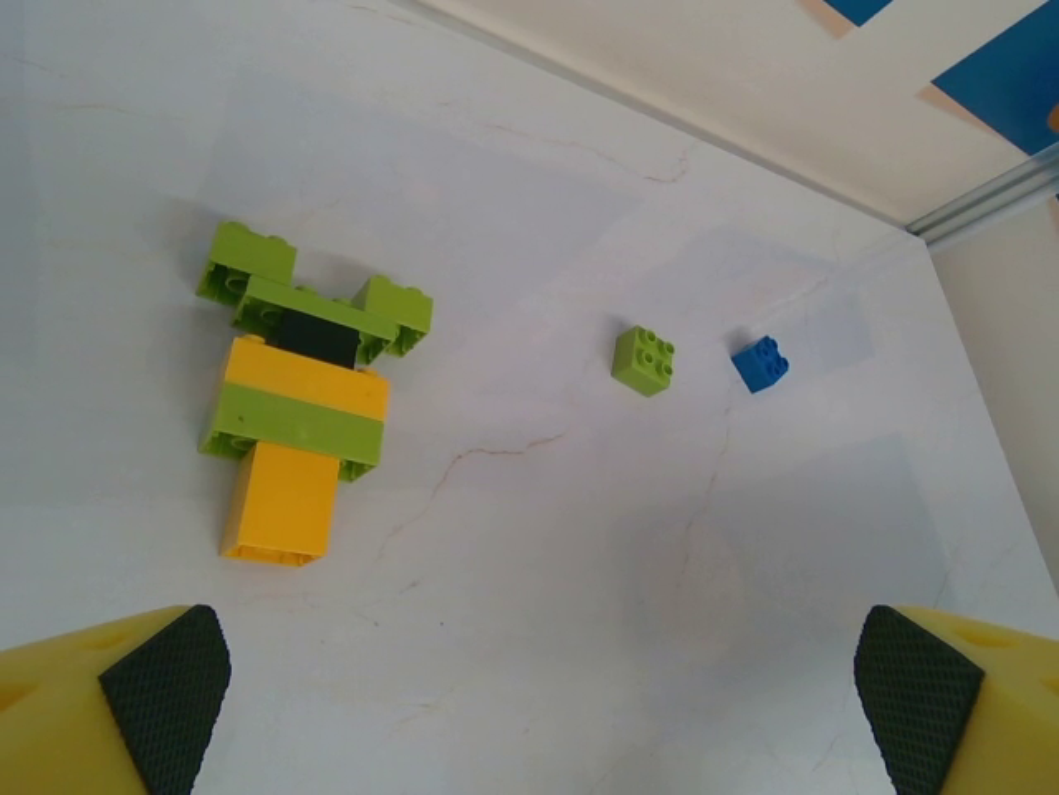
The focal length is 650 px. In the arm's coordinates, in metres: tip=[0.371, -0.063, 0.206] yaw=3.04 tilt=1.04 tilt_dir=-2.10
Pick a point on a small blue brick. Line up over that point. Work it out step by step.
Small blue brick: at (758, 363)
Spot straight below the gripper: (243, 688)
Error right in the picture ≈ 0.309 m
Error up in the picture ≈ 0.217 m
Picture right, in the arm's axes = (cos(yaw), sin(yaw)) = (cos(3.04), sin(3.04)) = (-0.995, 0.101)
Picture up, in the arm's axes = (-sin(yaw), cos(yaw)) = (-0.101, -0.995)
Move = error right × picture right + error up × picture up = 0.309 × (-0.995, 0.101) + 0.217 × (-0.101, -0.995) = (-0.329, -0.185) m
New position = tip + move = (0.371, -0.063) + (-0.329, -0.185) = (0.042, -0.248) m
Length of the move = √((-0.329)² + (-0.185)²) = 0.377 m
Lined up before the move (within 0.02 m)? 0.377 ≥ 0.02, so no
